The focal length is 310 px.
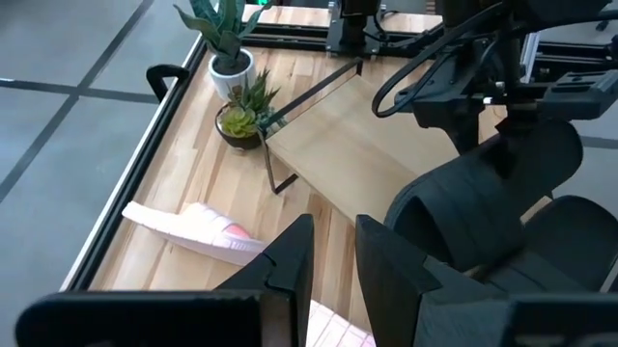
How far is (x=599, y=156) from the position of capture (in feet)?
4.924

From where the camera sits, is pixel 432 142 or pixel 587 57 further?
pixel 587 57

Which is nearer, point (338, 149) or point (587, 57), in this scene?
point (338, 149)

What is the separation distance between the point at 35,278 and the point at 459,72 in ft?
6.069

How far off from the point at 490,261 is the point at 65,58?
2847 mm

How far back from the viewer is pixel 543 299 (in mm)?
36

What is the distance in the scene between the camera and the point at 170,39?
7.510 feet

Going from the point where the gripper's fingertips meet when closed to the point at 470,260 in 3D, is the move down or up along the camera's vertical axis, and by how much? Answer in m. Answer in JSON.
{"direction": "down", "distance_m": 0.063}

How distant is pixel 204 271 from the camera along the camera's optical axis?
502mm

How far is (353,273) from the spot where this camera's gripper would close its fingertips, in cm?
41.2

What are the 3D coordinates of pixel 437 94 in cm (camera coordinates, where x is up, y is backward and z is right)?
(6.5, -24.7, 10.0)

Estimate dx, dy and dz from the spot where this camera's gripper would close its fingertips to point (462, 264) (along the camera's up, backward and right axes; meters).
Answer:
(-0.067, -0.192, 0.136)

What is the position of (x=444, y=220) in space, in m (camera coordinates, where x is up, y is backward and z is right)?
(-0.041, -0.293, 0.125)

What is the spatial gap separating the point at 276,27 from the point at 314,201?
517 millimetres

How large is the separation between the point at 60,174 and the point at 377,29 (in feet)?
5.931

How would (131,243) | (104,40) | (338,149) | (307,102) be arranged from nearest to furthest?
(338,149), (131,243), (307,102), (104,40)

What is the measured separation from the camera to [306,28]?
809mm

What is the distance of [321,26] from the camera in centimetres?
81.3

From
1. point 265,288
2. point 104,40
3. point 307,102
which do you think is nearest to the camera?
point 265,288

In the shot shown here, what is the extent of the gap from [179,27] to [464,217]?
263.9 cm

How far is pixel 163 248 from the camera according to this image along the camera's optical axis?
0.525 meters

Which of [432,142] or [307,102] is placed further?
[307,102]

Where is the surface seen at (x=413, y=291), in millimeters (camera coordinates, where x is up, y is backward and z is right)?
(-22, -61, 20)

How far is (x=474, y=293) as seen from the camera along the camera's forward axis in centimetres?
5.7

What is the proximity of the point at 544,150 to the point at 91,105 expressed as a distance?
2.336 m

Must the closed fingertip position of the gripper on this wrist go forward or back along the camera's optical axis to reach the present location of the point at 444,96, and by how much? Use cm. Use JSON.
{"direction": "forward", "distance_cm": 13.2}

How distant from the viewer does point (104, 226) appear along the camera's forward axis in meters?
0.533
